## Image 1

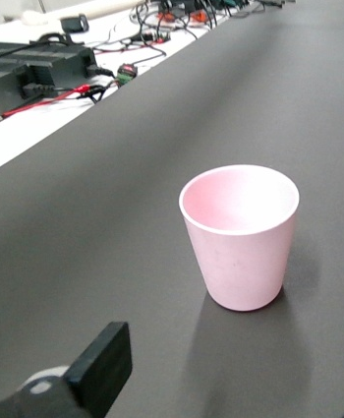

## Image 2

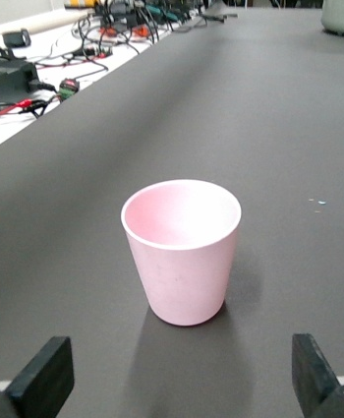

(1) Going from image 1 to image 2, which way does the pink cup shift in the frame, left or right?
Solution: Left.
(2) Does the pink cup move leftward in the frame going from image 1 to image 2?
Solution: Yes.
